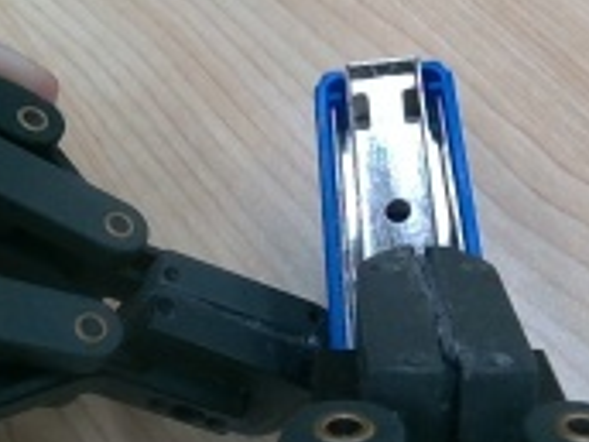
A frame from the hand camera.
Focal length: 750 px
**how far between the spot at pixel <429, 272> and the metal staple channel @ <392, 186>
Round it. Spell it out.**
Two centimetres.

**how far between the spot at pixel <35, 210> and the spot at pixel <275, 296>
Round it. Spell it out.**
Four centimetres.

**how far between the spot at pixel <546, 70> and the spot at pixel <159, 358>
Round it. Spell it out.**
Thirteen centimetres.

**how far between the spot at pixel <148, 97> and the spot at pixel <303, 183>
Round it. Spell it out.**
Five centimetres.

